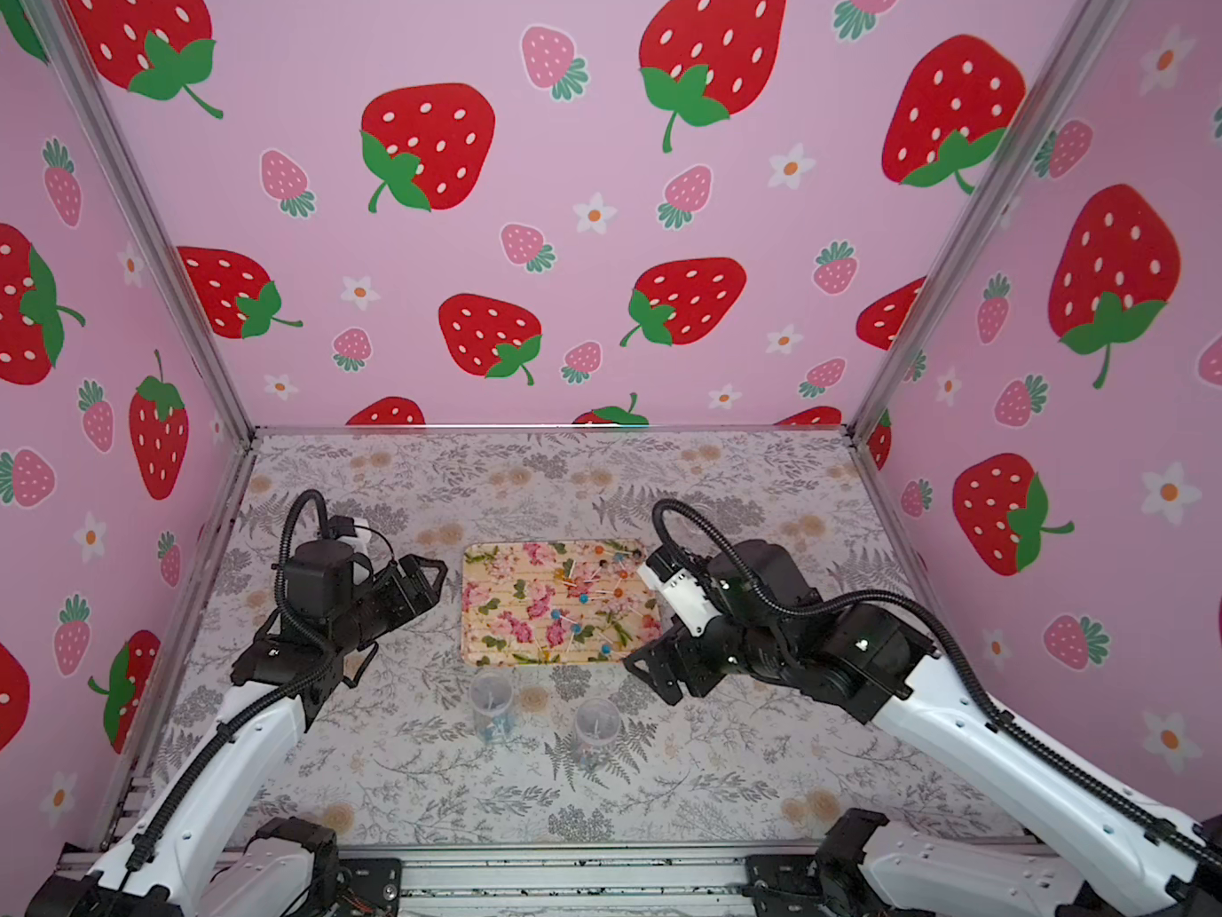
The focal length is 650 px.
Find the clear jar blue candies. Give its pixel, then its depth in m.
(494, 708), 0.794 m
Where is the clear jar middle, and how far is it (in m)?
(598, 721), 0.914 m
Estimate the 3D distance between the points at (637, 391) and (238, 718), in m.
0.91
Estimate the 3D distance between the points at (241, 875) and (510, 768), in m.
0.36
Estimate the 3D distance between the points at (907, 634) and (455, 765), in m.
0.57
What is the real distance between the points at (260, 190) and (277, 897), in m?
0.88
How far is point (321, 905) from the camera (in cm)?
67.6
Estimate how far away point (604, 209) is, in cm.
95.0
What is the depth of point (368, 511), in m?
1.12
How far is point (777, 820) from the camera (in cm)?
81.0
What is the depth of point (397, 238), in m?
0.97
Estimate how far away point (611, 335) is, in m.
1.12
